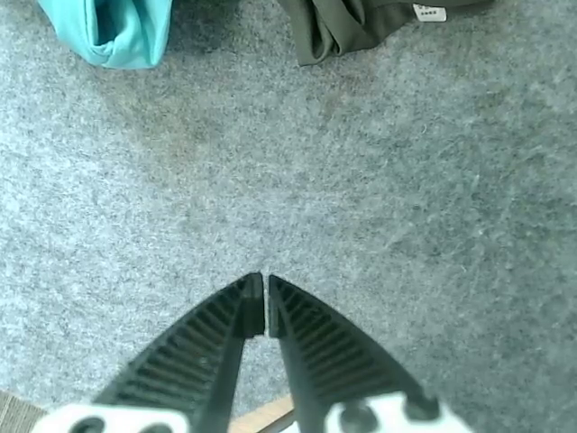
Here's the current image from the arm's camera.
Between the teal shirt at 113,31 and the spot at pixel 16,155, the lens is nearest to the teal shirt at 113,31.
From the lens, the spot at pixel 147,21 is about 17.6 cm away.
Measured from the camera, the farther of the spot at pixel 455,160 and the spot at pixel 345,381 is the spot at pixel 455,160.
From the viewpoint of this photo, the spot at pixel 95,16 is 15.8 cm away.
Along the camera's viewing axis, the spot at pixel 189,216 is 23.8 cm out.
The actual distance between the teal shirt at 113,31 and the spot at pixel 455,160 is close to 18.2 cm.
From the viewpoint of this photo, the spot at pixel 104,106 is 23.2 cm away.
